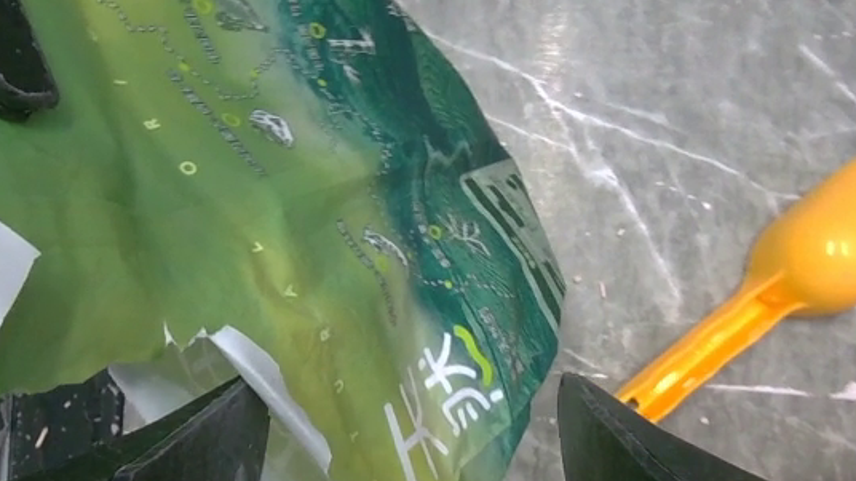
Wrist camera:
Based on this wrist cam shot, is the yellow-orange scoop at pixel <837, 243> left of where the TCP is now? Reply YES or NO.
NO
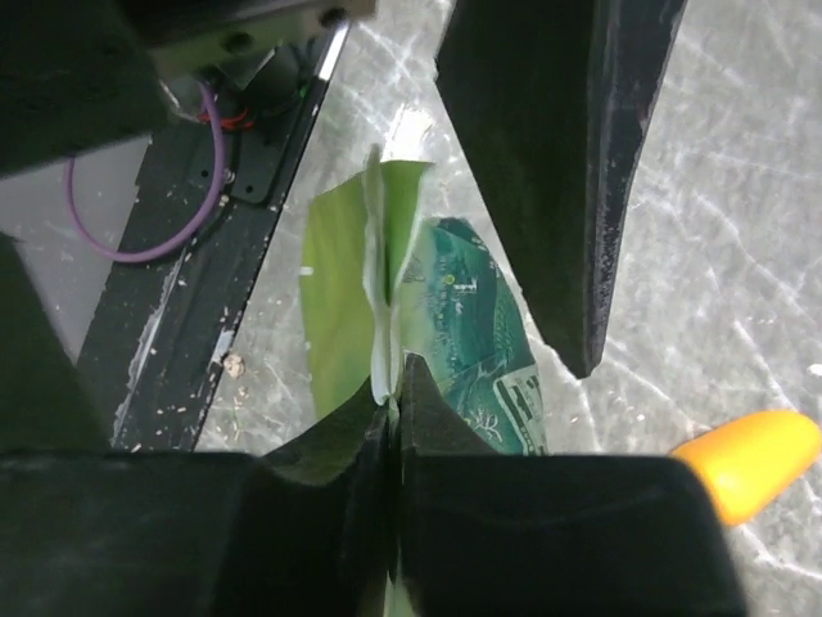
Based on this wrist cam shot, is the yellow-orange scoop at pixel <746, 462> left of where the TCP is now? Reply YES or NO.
NO
